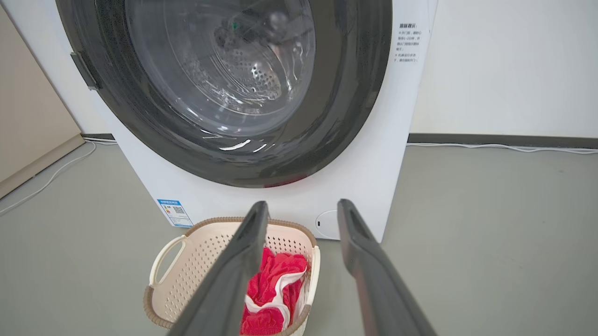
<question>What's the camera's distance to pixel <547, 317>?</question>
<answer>41.0 centimetres</answer>
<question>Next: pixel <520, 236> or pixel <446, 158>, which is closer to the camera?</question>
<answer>Pixel <520, 236></answer>
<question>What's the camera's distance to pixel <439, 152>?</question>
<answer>83.9 centimetres</answer>
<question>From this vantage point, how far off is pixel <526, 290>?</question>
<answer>45.6 centimetres</answer>
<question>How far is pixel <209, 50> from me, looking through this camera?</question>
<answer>40.6 centimetres</answer>
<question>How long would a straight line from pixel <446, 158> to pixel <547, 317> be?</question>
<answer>51.5 centimetres</answer>
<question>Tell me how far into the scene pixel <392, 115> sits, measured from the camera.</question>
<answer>38.2 centimetres</answer>
